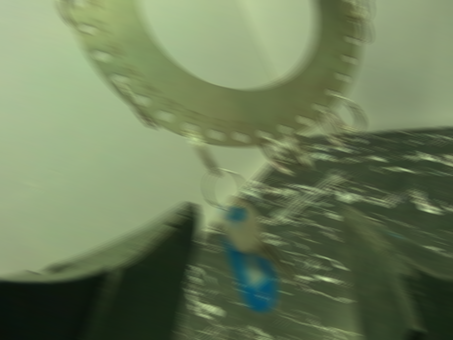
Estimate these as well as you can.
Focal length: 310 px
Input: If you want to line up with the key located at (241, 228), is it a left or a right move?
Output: left
